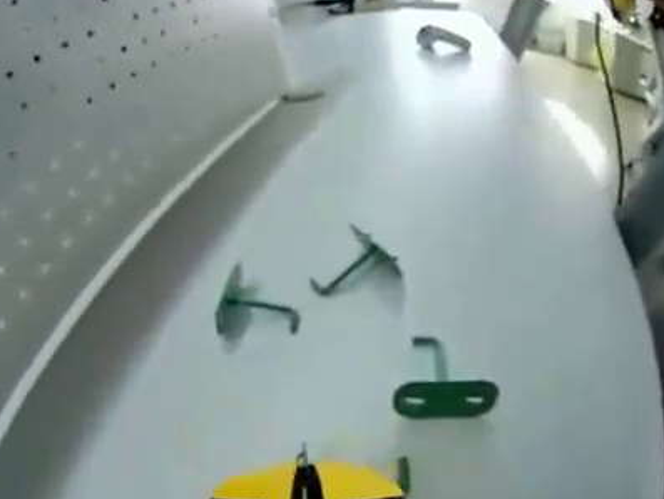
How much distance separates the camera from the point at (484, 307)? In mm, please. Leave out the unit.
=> 178
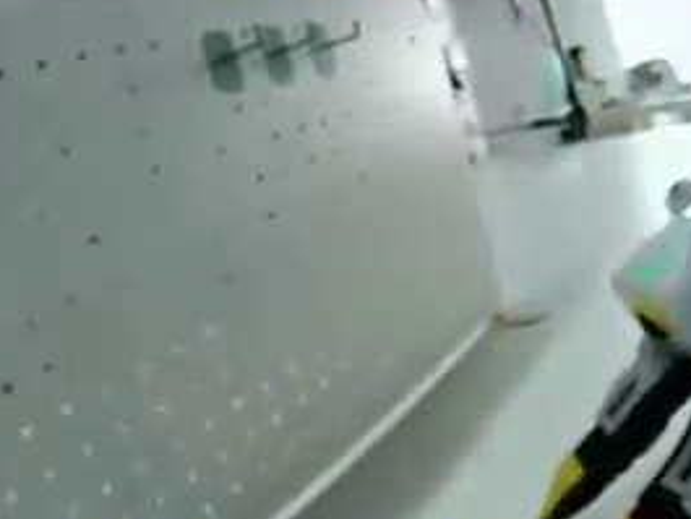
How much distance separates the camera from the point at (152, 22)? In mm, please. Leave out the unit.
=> 311
